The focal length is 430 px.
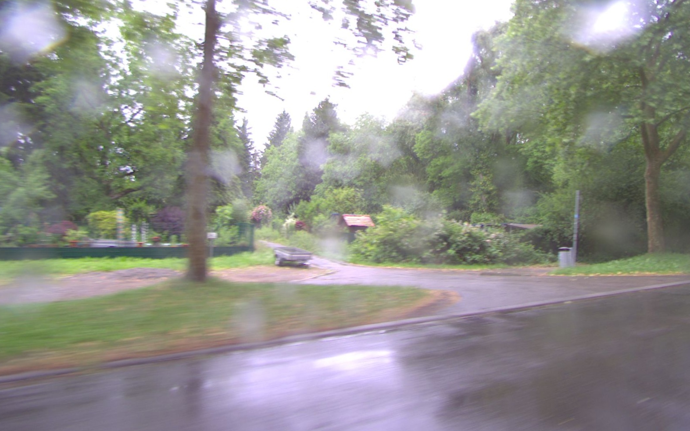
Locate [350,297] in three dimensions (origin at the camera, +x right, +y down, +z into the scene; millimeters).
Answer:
(90, 1312, 7191)

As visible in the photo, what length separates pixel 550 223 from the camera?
26796 mm

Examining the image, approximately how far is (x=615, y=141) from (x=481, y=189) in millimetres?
22773

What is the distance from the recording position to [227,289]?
723 centimetres

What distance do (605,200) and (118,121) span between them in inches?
1250

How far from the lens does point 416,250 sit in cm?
2280

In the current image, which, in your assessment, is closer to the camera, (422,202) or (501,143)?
(422,202)

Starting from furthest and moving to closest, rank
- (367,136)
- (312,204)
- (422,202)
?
1. (367,136)
2. (422,202)
3. (312,204)

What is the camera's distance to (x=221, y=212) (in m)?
29.8

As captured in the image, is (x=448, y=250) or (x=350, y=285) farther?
(x=448, y=250)

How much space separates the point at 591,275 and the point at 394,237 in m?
12.1

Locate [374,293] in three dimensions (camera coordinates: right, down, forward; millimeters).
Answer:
(511, 1321, 7600)

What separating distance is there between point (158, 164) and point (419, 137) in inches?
1337

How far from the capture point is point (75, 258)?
730 inches

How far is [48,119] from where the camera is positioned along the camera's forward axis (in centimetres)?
3175

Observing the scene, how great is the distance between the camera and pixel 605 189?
23942mm

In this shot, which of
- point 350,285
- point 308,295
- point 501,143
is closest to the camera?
point 308,295

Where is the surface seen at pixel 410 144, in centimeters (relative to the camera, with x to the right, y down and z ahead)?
(882, -920, 5918)

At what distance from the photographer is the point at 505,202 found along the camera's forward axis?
49499 millimetres

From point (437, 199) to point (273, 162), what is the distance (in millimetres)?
35043

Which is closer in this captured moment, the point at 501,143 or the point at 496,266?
the point at 496,266

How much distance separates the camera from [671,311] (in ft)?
24.0

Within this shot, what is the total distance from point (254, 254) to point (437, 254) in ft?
31.9
